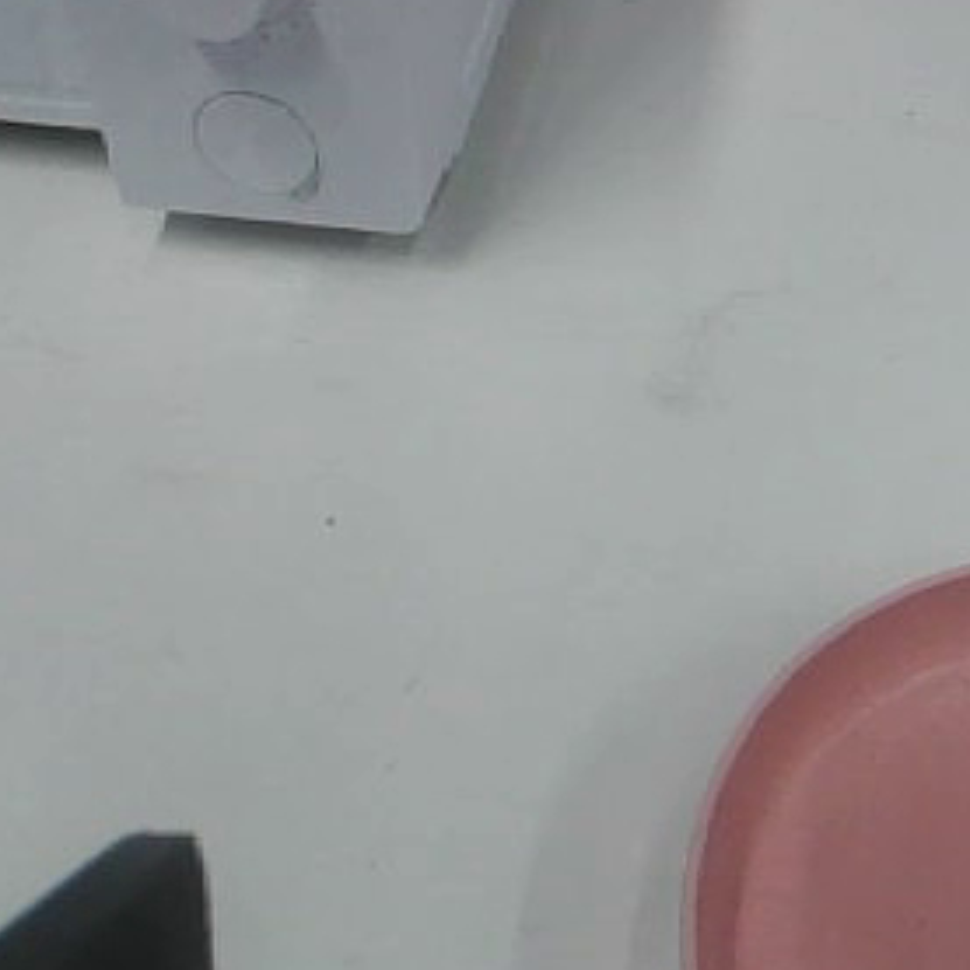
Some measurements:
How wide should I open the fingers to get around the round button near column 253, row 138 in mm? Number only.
34
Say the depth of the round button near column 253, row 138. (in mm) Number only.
505
